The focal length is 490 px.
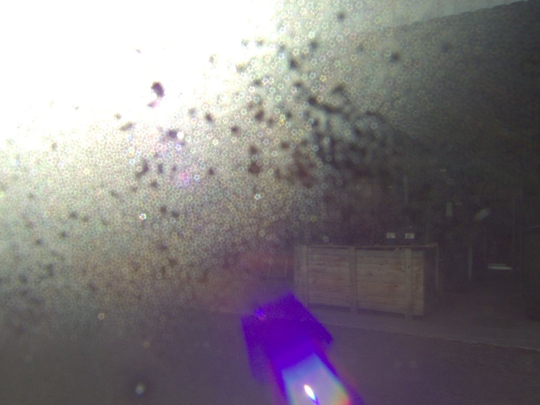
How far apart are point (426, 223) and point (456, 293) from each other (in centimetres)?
147

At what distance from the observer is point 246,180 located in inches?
953

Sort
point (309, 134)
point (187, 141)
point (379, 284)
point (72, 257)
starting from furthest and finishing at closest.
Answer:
point (187, 141) > point (309, 134) > point (72, 257) > point (379, 284)

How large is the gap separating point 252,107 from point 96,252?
6.59 m

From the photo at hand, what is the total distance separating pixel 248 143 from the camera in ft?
65.9

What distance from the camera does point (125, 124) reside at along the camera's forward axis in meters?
18.0

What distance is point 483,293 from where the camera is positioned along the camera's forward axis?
10.6 meters

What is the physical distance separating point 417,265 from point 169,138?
14.1 metres

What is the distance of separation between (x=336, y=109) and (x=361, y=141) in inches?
126

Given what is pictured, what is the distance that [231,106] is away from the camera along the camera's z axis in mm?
15739

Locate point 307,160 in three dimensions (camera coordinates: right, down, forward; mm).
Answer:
(1643, -1828, 22675)

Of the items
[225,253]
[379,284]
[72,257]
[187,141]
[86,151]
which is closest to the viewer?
[379,284]

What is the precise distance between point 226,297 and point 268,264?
10.2 ft

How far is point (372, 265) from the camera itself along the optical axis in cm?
753

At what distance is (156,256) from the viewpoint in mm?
11802

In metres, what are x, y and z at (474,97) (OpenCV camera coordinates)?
(5.53, -2.76, 14.29)

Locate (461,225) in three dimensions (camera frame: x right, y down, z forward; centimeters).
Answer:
(444, 53, 1219)

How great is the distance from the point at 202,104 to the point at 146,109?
166 inches

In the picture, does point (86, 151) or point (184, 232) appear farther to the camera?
point (184, 232)

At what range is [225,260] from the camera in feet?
47.7

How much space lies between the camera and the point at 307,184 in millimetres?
22778

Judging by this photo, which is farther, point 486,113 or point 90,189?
point 486,113

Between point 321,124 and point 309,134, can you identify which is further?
point 309,134
